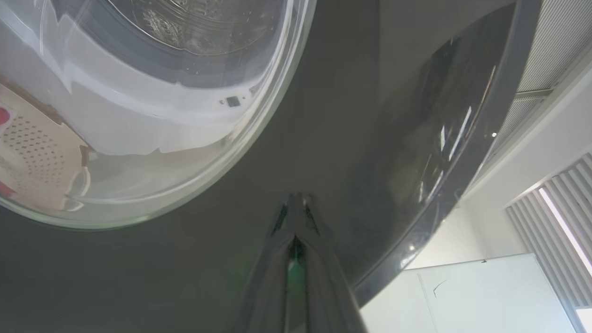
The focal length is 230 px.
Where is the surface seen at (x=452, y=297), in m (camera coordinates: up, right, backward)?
(-0.779, 0.927, -1.341)

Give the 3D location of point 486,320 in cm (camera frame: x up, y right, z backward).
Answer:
(-86.7, 107.2, -124.9)

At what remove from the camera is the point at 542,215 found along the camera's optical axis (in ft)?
6.453

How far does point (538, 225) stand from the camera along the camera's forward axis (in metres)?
2.000

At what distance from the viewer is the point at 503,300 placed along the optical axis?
50.87 inches

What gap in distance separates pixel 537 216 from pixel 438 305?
1.577 metres

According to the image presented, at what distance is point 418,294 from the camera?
1378mm

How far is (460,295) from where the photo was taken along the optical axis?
4.398 feet

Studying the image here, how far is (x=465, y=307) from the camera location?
1302 millimetres

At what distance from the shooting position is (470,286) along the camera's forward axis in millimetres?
1356

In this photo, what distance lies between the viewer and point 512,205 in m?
2.258

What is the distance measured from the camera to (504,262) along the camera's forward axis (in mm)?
1388

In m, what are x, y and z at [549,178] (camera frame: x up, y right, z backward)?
(-0.102, 2.217, -1.903)
